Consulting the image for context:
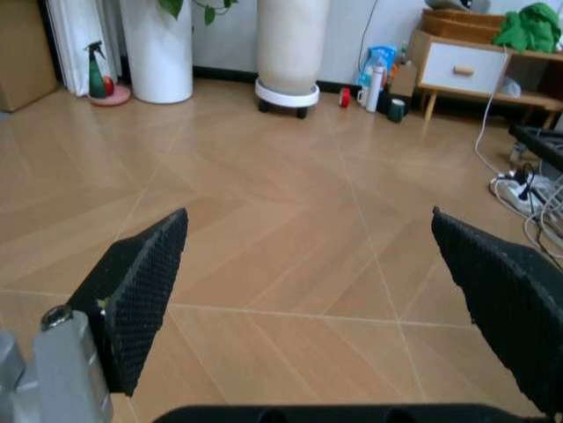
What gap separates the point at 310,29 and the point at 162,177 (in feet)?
3.179

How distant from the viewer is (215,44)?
2.027 metres

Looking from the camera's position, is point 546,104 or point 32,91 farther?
point 546,104

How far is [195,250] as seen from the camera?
2.860 feet

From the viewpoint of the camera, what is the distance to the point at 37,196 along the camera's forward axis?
3.171ft

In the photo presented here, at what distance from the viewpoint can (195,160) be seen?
1.242 metres

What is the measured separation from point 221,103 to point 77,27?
790 mm

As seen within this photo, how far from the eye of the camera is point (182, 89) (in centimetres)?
169.8

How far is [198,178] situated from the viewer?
1.153 m

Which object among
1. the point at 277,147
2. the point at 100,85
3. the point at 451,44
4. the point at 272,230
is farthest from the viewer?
the point at 451,44

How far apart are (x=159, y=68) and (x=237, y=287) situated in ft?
4.037

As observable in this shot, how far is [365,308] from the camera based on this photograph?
30.83 inches

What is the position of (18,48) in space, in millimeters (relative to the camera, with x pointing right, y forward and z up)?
(-1282, 1376, 603)

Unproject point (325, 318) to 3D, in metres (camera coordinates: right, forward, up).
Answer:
(0.117, 0.749, -0.205)

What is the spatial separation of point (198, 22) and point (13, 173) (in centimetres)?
134.0

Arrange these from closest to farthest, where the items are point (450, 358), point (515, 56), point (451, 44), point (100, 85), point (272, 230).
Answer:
point (450, 358), point (272, 230), point (100, 85), point (451, 44), point (515, 56)

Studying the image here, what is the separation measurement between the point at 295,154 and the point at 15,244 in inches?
41.40

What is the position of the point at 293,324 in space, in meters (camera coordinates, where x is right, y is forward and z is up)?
(0.033, 0.727, -0.211)

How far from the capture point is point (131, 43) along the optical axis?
1.553 metres

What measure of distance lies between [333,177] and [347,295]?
54.5cm

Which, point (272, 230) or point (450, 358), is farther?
point (272, 230)

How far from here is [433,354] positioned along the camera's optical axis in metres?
0.705
